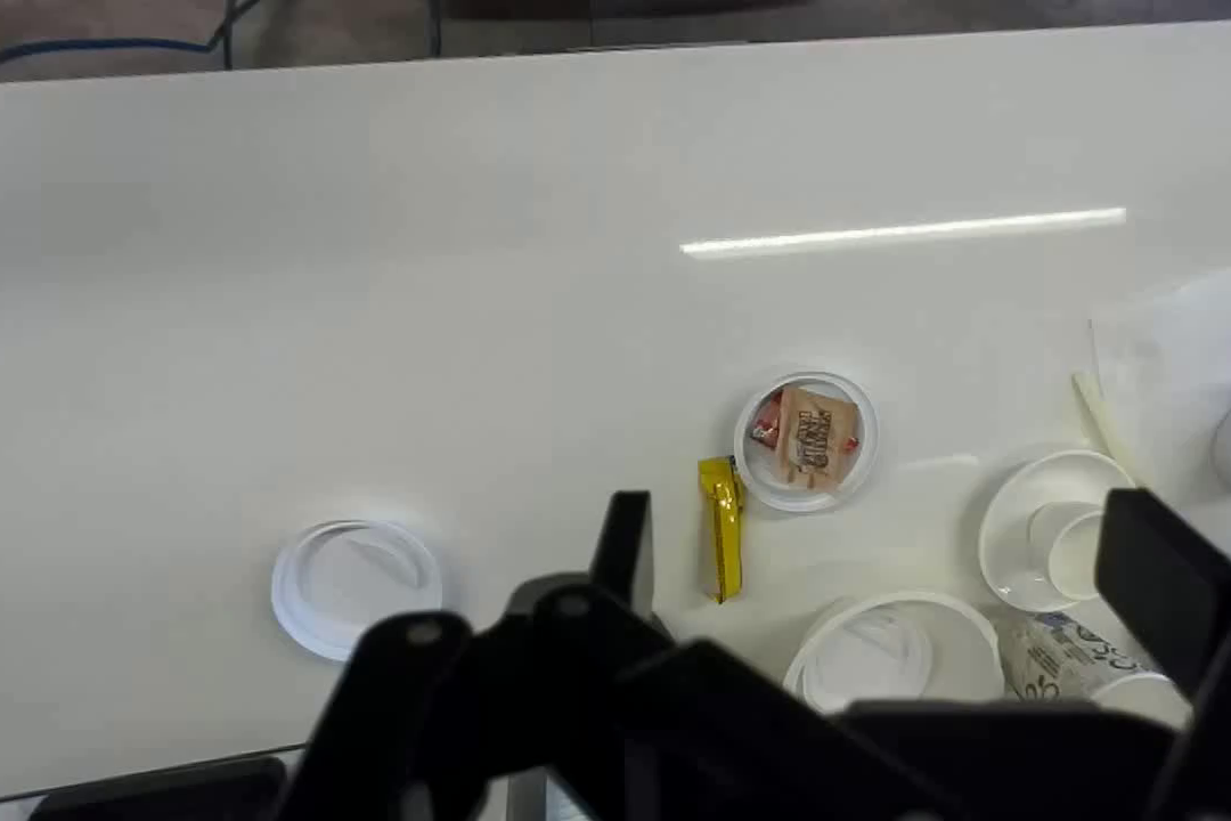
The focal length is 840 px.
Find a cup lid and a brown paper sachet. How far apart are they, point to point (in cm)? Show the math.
Cup lid: pixel (761, 473), depth ≈ 53.3 cm
Brown paper sachet: pixel (817, 439), depth ≈ 50.9 cm
Gap in the image plane ≈ 4.0 cm
Depth gap = 53.3 − 50.9 = 2.4 cm
Straight-line distance = √(gap in the image plane² + depth gap²) = √(4.0² + 2.4²) = 4.7 cm
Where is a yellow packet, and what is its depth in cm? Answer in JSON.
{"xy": [725, 534], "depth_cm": 52.3}
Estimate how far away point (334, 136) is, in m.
0.437
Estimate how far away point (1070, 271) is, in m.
0.532
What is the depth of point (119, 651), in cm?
49.5
